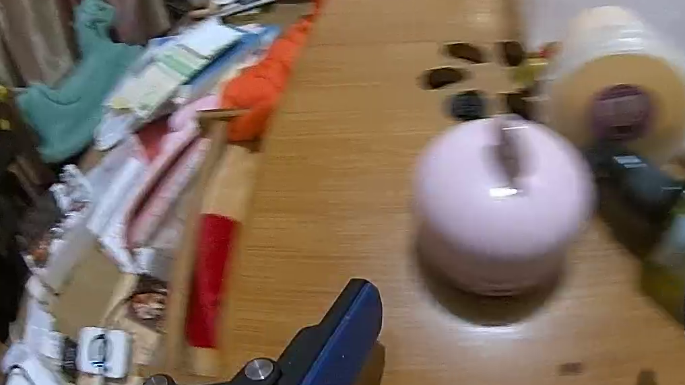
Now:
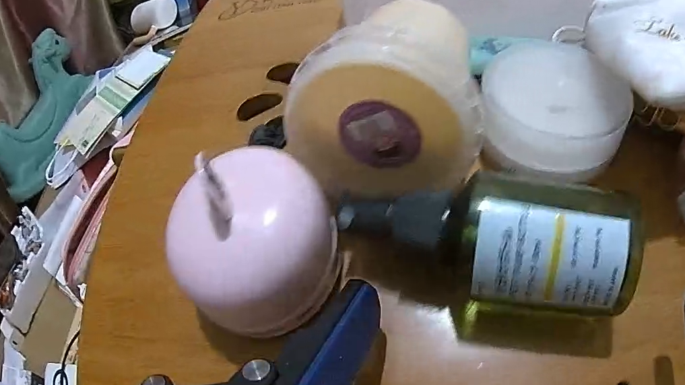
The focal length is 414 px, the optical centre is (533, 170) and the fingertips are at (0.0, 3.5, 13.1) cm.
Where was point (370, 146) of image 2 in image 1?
[609, 122]
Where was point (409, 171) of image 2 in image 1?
[635, 145]
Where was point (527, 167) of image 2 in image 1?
out of view
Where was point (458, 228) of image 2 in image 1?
[673, 199]
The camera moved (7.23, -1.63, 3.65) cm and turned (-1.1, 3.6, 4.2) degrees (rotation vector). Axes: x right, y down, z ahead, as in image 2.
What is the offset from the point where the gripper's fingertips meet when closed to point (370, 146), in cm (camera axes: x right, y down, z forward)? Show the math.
Match in image 1: (609, 122)
Lens distortion: small
With the camera's turn undone = (609, 122) rotated by (1.1, -3.6, -4.2) degrees = (579, 110)
Disparity in x = 579 - 370 = 209 px
Pixels from centre = 579 - 533 = 46 px
Depth = (focal length * move right - pixels from centre * move ahead) / disparity = (414 * 7.23 - 46 * 3.65) / 209 = (2993.22 - 167.9) / 209 = 2825.32 / 209 = 13.5 cm
Right of the camera ~ -5.6 cm
Down from the camera ~ -0.8 cm
From the fingertips = (right, down, depth) - fingertips = (-5.6, -0.8, 13.5) - (0.0, 3.5, 13.1) = (-5.6, -4.3, 0.4) cm
Between the fingers? no
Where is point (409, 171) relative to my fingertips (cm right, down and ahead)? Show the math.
Match in image 1: (635, 145)
Lens distortion: small
With the camera's turn undone = (635, 145) rotated by (1.1, -3.6, -4.2) degrees = (606, 131)
Disparity in x = 606 - 409 = 197 px
Pixels from centre = 606 - 533 = 73 px
Depth = (focal length * move right - pixels from centre * move ahead) / disparity = (414 * 7.23 - 73 * 3.65) / 197 = (2993.22 - 266.45) / 197 = 2726.77 / 197 = 13.8 cm
Right of the camera ~ -4.3 cm
Down from the camera ~ 0.0 cm
From the fingertips = (right, down, depth) - fingertips = (-4.3, 0.0, 13.8) - (0.0, 3.5, 13.1) = (-4.3, -3.5, 0.7) cm
Between the fingers? no
